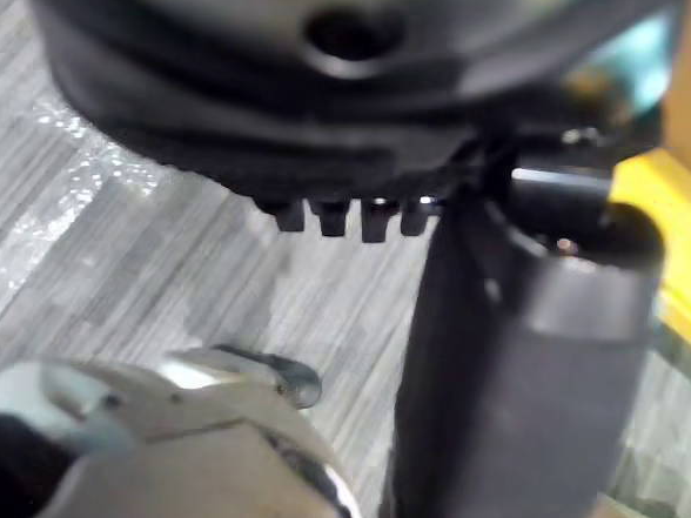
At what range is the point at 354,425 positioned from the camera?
608 mm

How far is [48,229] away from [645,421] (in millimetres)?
1185

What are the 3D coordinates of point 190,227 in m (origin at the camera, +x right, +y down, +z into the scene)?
(-0.240, -0.048, 0.553)

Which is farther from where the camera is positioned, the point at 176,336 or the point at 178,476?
the point at 176,336

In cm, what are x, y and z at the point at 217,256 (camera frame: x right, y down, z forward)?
(-20.2, -0.3, 56.0)

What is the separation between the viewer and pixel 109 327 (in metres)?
0.528

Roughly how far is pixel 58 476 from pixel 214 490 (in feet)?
0.121

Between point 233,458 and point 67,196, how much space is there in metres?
0.575

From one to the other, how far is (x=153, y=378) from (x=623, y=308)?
0.130m

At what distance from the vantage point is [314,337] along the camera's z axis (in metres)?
0.591

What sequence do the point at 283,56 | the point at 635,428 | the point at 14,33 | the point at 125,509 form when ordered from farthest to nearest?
1. the point at 635,428
2. the point at 14,33
3. the point at 125,509
4. the point at 283,56

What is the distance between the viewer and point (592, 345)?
45 millimetres

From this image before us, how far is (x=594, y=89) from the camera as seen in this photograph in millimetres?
45

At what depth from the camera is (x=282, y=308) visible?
0.579 metres

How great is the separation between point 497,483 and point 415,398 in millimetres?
18

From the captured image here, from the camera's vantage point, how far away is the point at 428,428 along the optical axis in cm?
6.0

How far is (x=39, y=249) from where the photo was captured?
0.511 metres

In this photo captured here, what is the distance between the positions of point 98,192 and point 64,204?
50 millimetres

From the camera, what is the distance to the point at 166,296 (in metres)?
0.544

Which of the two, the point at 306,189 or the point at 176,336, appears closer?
the point at 306,189

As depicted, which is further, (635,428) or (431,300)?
(635,428)

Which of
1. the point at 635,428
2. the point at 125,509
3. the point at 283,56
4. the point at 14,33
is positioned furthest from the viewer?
the point at 635,428

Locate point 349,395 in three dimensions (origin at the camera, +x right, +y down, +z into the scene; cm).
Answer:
(0.7, 24.0, 60.6)
